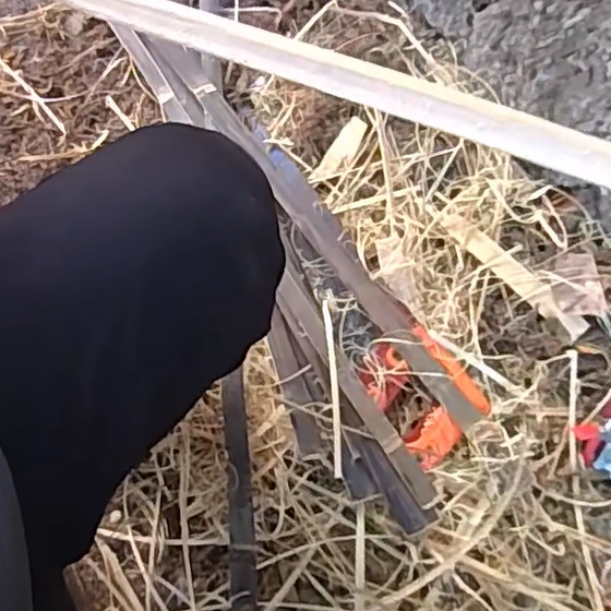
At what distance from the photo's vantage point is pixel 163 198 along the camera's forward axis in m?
0.443

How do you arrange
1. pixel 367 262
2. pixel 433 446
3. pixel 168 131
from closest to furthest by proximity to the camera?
pixel 168 131 → pixel 433 446 → pixel 367 262

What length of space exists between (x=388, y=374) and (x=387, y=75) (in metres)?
0.407

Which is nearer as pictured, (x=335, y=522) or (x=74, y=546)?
(x=74, y=546)

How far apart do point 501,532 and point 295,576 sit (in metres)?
0.209

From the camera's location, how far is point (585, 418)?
749 mm

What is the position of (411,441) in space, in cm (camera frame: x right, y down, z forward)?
(10.1, 13.4, 72.4)

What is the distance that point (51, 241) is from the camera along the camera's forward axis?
437mm

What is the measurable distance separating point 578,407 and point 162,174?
531 mm

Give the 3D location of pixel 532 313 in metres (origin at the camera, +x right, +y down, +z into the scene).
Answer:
(0.239, 0.003, 0.778)

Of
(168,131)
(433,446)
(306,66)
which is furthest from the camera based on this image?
(433,446)

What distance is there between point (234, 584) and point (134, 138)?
0.459 meters

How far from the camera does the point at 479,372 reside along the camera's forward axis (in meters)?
0.760

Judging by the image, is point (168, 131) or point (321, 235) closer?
point (168, 131)

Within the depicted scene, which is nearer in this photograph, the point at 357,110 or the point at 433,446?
the point at 433,446

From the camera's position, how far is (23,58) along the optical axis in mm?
945

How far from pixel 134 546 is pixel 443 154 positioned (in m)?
0.563

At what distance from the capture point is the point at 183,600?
73.0 centimetres

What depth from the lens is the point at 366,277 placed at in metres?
0.749

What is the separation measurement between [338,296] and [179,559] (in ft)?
1.129

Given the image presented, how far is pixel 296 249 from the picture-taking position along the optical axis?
794mm

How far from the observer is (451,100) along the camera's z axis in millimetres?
378

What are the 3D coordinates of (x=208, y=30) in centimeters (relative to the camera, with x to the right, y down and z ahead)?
(-6.1, -17.4, 39.7)
